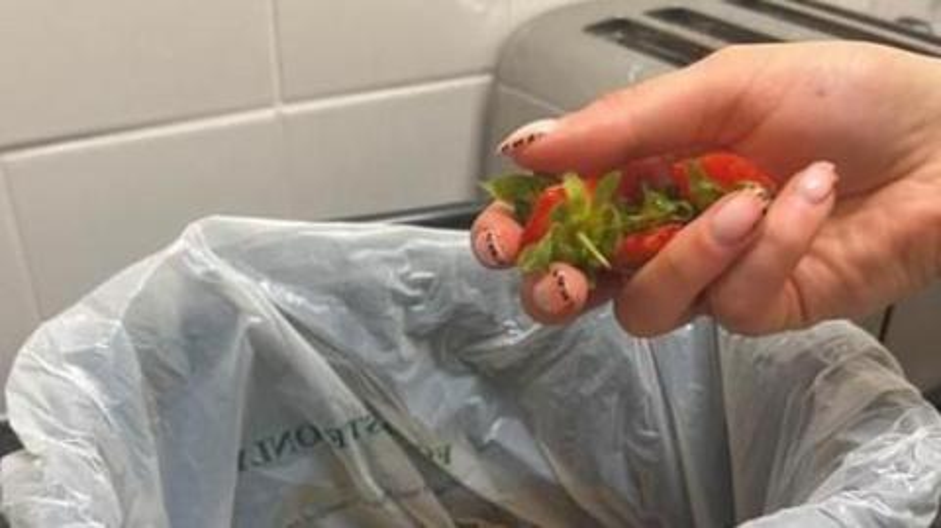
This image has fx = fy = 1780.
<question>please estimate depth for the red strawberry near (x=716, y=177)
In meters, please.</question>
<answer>0.531</answer>
